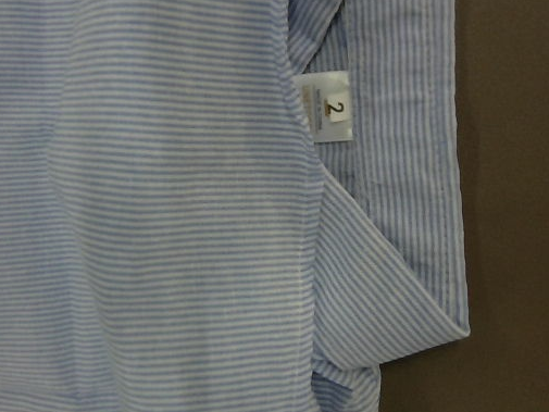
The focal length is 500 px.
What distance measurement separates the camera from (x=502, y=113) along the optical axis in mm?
169

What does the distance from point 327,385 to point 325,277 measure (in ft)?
0.133

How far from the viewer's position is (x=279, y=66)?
165mm

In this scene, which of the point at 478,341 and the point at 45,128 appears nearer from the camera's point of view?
the point at 478,341

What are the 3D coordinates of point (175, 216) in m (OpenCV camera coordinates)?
(-0.033, 0.004, 0.170)

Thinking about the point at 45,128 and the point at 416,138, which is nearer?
the point at 416,138

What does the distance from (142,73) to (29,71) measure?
78 mm

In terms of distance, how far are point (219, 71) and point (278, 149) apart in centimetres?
3.2

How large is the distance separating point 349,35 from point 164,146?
7.6 centimetres

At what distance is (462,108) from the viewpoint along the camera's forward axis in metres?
0.173

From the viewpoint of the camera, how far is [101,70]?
167 mm

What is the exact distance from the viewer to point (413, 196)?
180 mm

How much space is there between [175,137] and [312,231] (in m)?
0.056

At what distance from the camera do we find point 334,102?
0.181 meters

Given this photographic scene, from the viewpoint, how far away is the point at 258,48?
16.4 cm

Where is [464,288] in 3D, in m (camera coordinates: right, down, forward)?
(0.068, 0.029, 0.178)

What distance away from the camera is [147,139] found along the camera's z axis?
0.164 meters

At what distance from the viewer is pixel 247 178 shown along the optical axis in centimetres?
17.1

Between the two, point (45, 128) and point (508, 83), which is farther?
point (45, 128)

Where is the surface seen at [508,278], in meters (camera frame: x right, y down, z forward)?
(0.083, 0.026, 0.177)

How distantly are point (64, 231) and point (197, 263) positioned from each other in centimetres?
7.4
